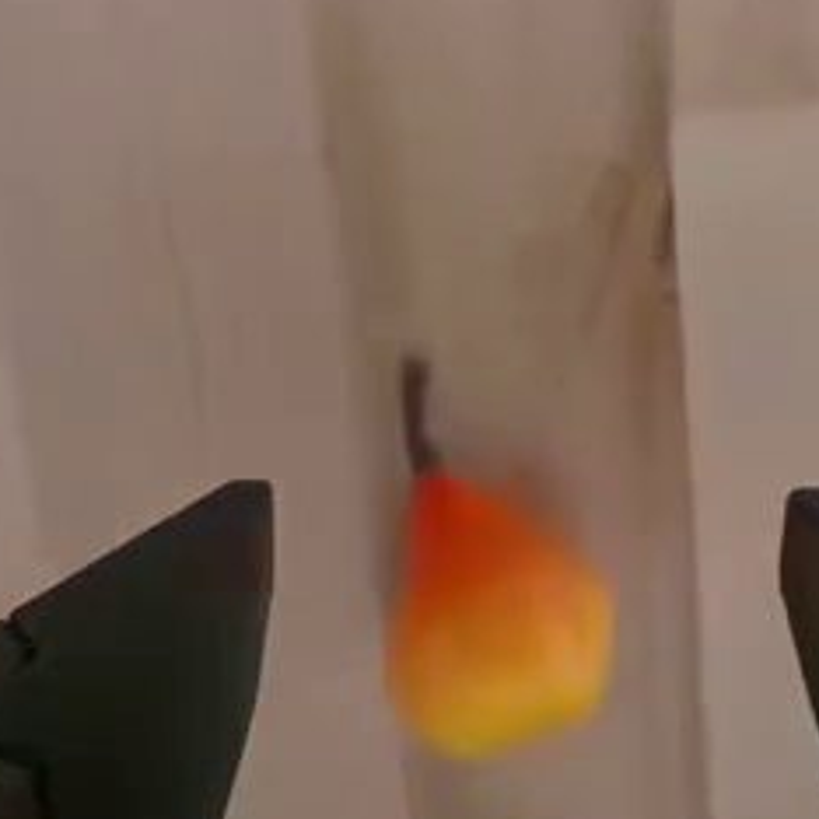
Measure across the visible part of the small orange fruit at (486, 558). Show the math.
Real size ~ 2.5 cm
Edge pixels: (397, 558), (586, 558)
Size in pixels = 586 - 397 = 189 px
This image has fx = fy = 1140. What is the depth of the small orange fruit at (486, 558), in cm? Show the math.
Depth = focal length * real size / size in pixels = 1140 * 2.5 / 189 = 15.1 cm
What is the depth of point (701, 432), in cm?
16.3
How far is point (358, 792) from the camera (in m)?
0.173
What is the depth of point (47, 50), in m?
0.147
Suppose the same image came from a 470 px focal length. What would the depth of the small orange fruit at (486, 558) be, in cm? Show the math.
Depth = focal length * real size / size in pixels = 470 * 2.5 / 189 = 6.2 cm
